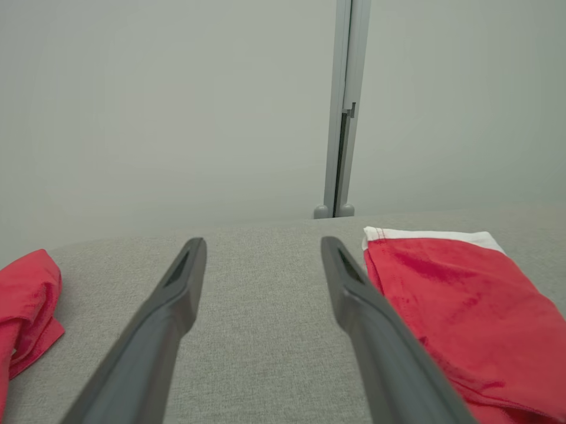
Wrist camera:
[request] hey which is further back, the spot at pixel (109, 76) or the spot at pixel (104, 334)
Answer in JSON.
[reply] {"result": "spot at pixel (109, 76)"}
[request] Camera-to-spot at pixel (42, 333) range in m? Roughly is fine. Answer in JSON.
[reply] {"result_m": 0.24}
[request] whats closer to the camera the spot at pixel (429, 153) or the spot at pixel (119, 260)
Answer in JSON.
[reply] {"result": "spot at pixel (119, 260)"}
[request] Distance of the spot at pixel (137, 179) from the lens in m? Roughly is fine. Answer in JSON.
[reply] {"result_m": 0.71}
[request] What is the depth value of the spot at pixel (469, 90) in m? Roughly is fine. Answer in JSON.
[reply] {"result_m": 0.72}
